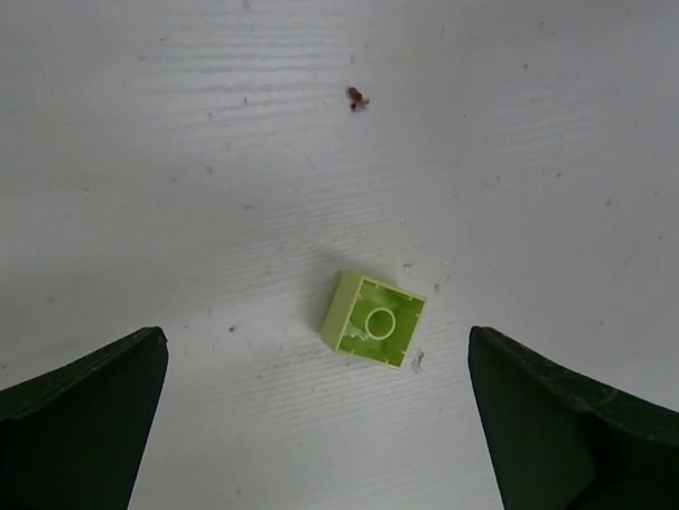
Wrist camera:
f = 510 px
What distance is point 176,178 from the camera at?
A: 19 cm
B: 41 cm
A
What distance is the loose brick at 372,318 from the camera at?
A: 14 cm
B: 21 cm
B
What distance is point 162,157 from the camera at?
A: 19 cm
B: 30 cm
C: 48 cm
A
What distance is point 623,427 from the camera at?
A: 7 cm
B: 16 cm
A
What distance is point 482,168 from the camera at?
A: 23 cm
B: 12 cm
A
